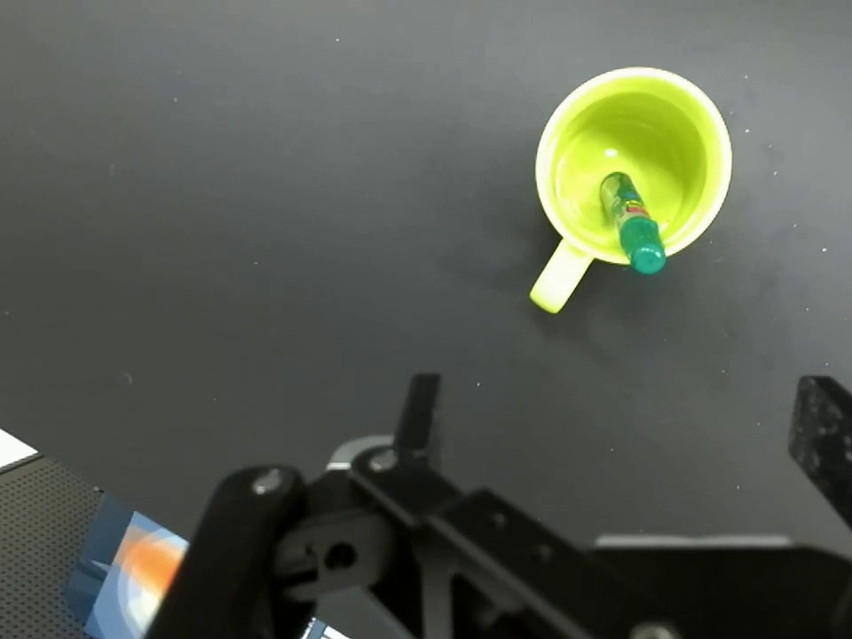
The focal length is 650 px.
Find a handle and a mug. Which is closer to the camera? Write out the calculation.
Handle: at (561, 278), depth ≈ 31.8 cm
Mug: at (670, 145), depth ≈ 36.6 cm
Compare the depths: 31.8 < 36.6
Closer to the camera: handle
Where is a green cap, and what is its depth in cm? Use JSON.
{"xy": [642, 247], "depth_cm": 26.7}
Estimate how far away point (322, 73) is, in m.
0.397
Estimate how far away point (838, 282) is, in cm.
38.2
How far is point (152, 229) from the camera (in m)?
0.421
